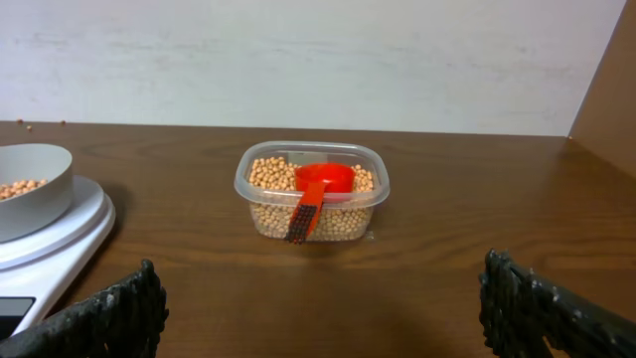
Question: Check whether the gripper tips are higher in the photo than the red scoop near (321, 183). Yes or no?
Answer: No.

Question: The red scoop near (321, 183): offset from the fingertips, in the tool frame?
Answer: Right: 0.5 cm, then down: 6.4 cm, then forward: 21.1 cm.

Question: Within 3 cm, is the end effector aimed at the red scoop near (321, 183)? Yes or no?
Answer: No.

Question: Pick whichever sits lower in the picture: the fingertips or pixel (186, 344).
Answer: Pixel (186, 344).

